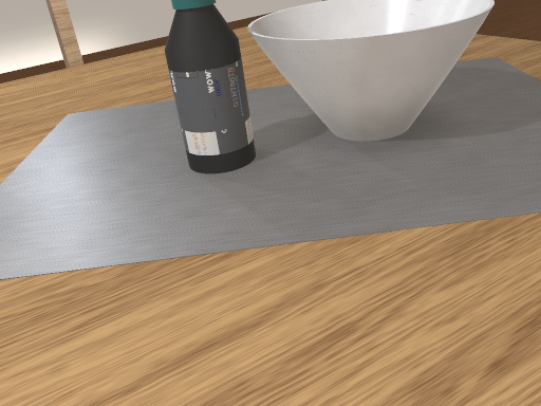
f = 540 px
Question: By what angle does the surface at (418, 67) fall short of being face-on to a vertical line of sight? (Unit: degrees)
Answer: 58 degrees

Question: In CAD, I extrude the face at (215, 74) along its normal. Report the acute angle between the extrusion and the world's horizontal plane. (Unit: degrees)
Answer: 0 degrees

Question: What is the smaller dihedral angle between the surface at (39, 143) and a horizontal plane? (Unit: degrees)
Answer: 2 degrees

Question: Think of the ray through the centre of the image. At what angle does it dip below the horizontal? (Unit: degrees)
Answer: 28 degrees

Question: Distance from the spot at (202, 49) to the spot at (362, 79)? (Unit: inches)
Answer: 4 inches

